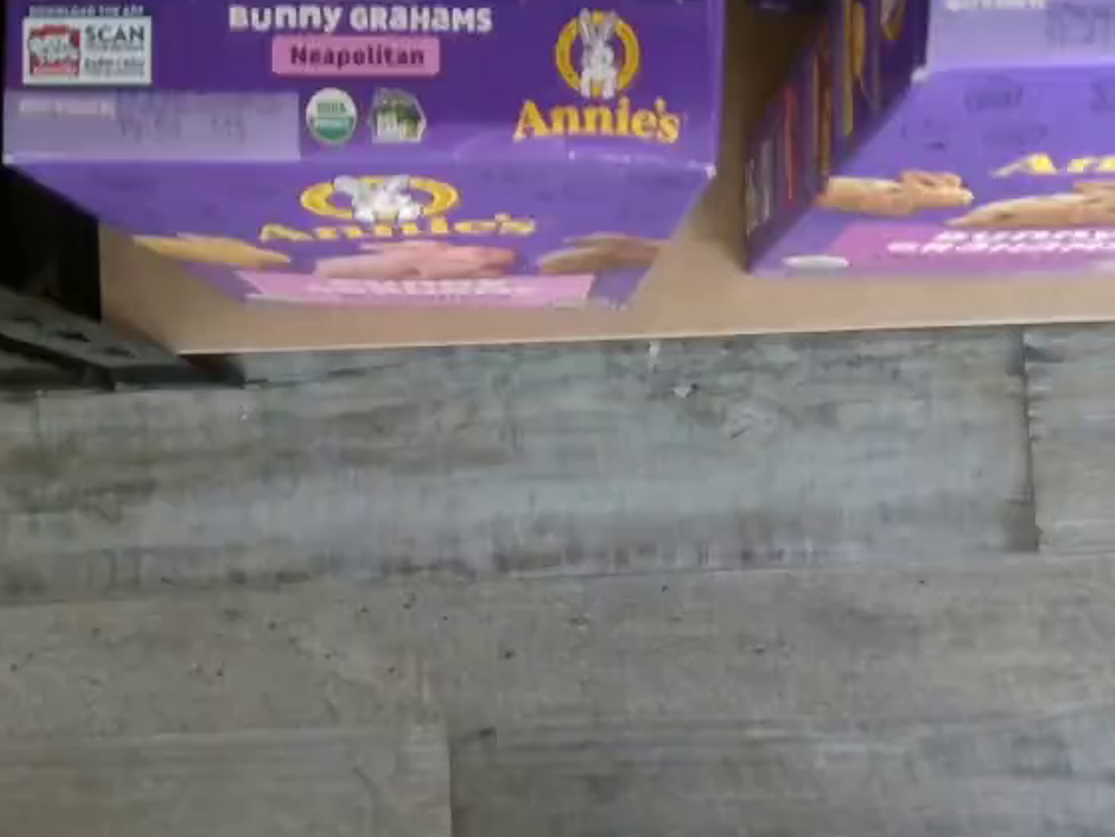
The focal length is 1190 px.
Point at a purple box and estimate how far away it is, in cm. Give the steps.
Pixel: (396, 130)
Opposite edges: (6, 133), (718, 133)
Apparent size = 718 - 6 = 712 px
Actual size ≈ 13.5 cm
Depth = focal length * actual size / apparent size = 1190 * 13.5 / 712 = 22.6 cm
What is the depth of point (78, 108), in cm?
23.0
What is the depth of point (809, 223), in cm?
34.3
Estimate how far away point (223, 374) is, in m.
0.488
